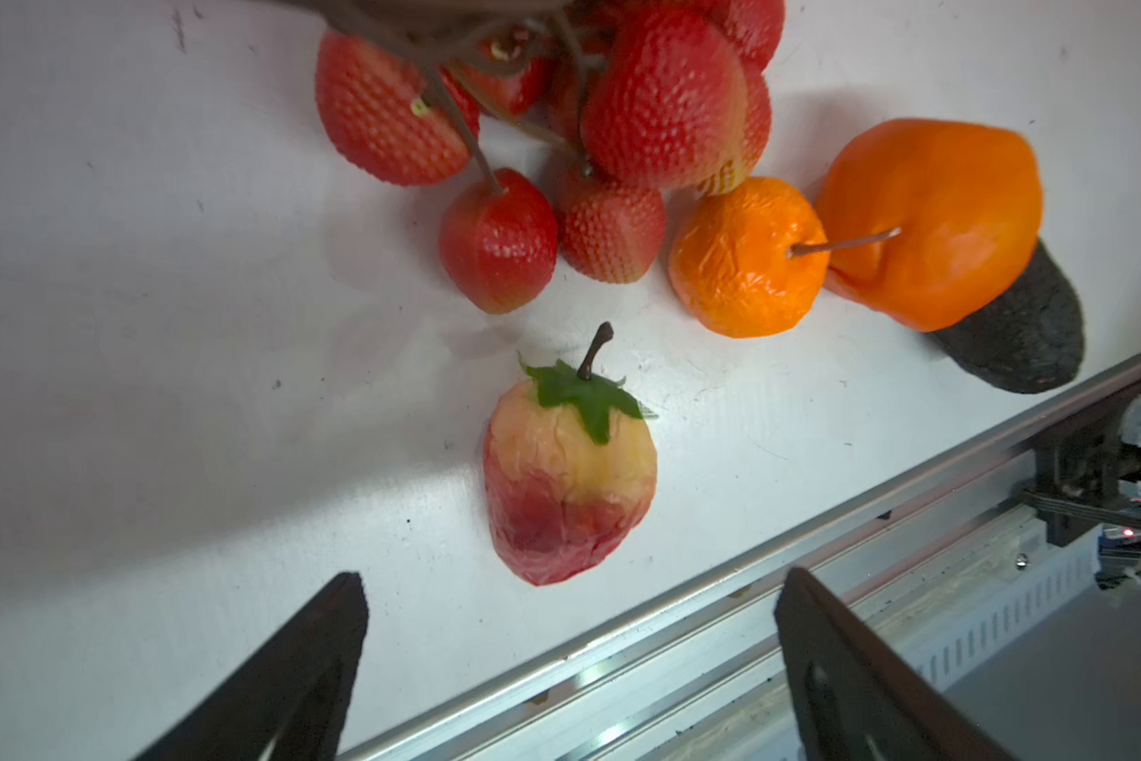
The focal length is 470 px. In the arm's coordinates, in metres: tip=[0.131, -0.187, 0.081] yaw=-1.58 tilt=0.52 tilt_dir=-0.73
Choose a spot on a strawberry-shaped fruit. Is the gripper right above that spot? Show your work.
Strawberry-shaped fruit: pixel (571, 454)
Where the gripper would land: (510, 521)
Offset right in the picture ≈ 0.015 m
Offset up in the picture ≈ 0.018 m
Picture right, in the arm's axes = (cos(yaw), sin(yaw)) = (cos(-1.58), sin(-1.58)) = (-0.009, -1.000)
Picture up, in the arm's axes = (-sin(yaw), cos(yaw)) = (1.000, -0.009)
Move = offset right * picture right + offset up * picture up = 0.015 * (-0.009, -1.000) + 0.018 * (1.000, -0.009) = (0.018, -0.015) m
Goal = tip + move = (0.131, -0.187) + (0.018, -0.015) = (0.149, -0.202) m
Length of the move = sqrt(0.018^2 + (-0.015)^2) = 0.023 m
Lined up (within 0.02 m)? 0.023 >= 0.02, so no
